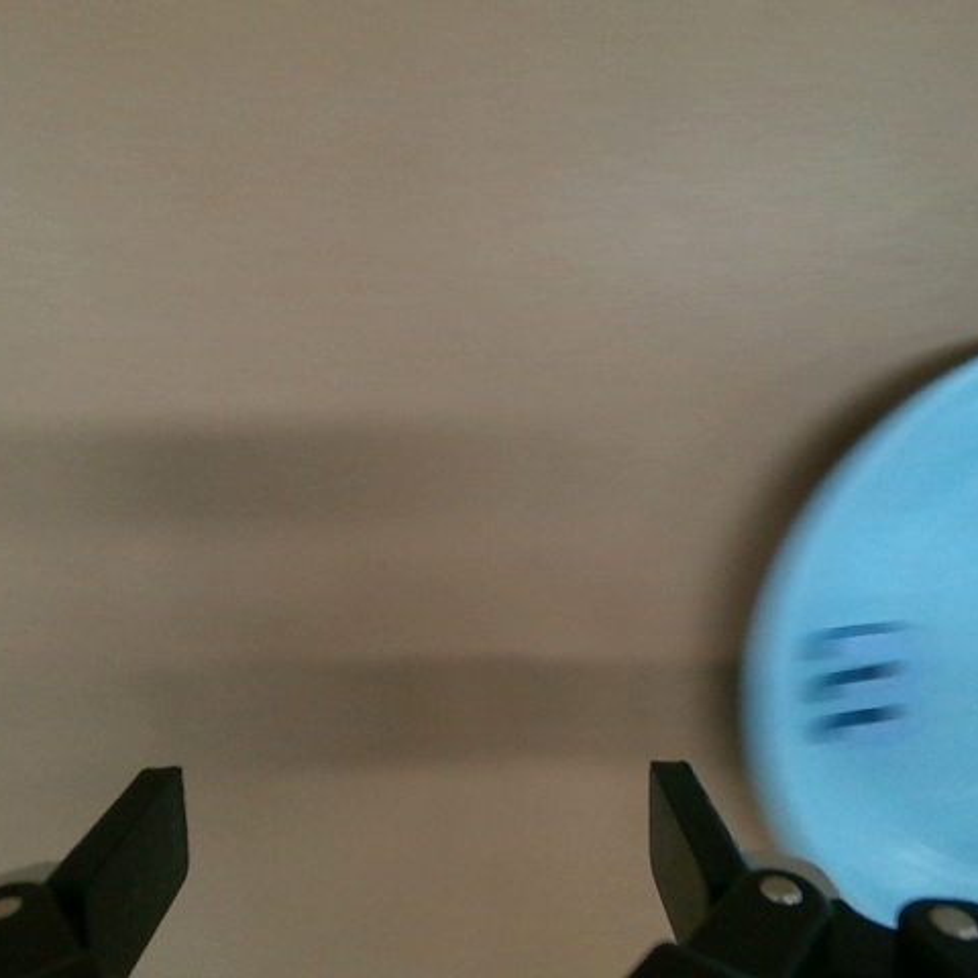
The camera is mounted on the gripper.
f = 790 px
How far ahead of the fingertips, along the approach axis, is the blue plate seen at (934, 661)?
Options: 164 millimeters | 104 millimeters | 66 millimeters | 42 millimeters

66 millimeters

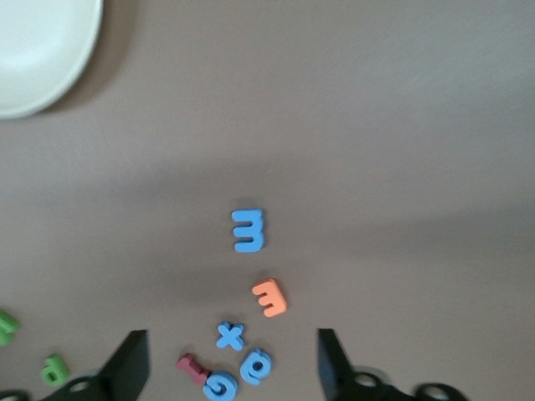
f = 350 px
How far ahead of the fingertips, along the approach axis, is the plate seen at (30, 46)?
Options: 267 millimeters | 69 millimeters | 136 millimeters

136 millimeters

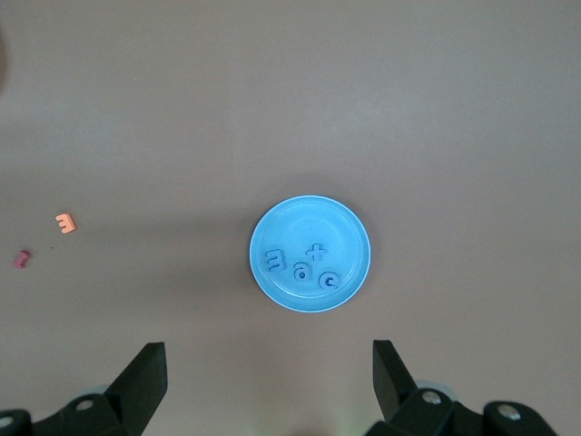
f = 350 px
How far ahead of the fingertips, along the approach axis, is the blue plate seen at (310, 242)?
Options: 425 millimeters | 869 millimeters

425 millimeters

